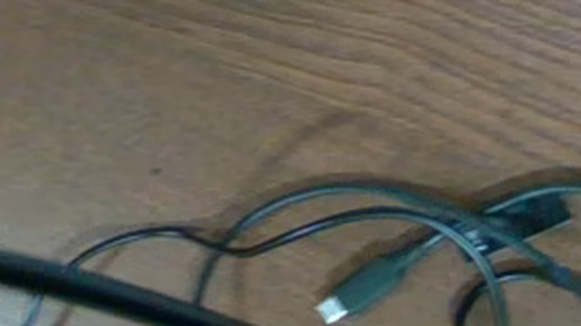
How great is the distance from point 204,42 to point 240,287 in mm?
99

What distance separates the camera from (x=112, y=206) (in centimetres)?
28.9

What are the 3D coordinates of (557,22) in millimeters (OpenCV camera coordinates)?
(85, -45, 260)

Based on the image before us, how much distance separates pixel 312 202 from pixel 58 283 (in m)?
0.113

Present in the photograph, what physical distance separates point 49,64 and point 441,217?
0.578 feet

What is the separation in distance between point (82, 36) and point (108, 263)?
0.329 feet

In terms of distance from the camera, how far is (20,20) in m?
0.315

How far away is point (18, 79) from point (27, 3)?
0.117 feet

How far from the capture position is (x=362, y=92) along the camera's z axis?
0.892 ft

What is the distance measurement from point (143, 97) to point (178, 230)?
2.29 inches

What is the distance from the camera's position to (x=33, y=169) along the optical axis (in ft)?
0.986

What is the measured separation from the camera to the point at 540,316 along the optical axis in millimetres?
246

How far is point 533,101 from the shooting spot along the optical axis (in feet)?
0.846

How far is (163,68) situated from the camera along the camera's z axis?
29.3cm

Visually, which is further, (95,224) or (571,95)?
(95,224)

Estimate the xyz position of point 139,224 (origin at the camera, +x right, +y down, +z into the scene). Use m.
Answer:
(-0.062, 0.025, 0.285)

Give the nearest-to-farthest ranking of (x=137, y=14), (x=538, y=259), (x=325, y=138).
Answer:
(x=538, y=259) → (x=325, y=138) → (x=137, y=14)

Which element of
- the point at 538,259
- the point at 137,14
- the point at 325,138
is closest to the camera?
the point at 538,259

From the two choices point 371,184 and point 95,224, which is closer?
point 371,184

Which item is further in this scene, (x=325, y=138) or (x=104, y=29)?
(x=104, y=29)

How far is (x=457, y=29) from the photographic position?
0.879 ft

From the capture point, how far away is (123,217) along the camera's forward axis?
0.940ft

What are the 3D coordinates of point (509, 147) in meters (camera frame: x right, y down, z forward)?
(0.071, -0.004, 0.257)
